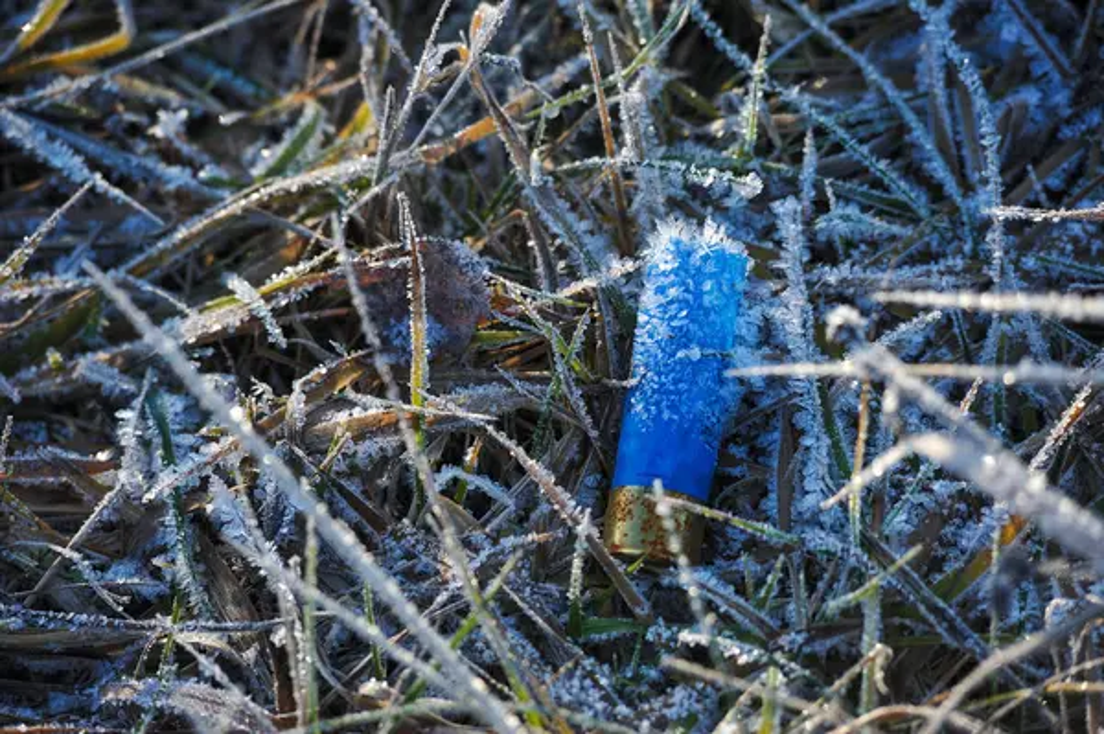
I'd like to know the width of the brass base of shell located at column 648, row 527. Give it in cm. Round it.
Answer: 2 cm
Judging by the image, how wide do you think the plastic shell casing located at column 676, row 385 is in cm? Round it.
Answer: 2 cm
What's the depth to the brass base of shell located at column 648, row 527 in cm? Round it.
Answer: 35 cm
How far away from the viewer does the plastic shell casing located at column 676, row 385 sit in cm? Round it.
Answer: 36 cm
How long is the plastic shell casing located at column 676, row 385 in cm? Round it.
Answer: 7 cm
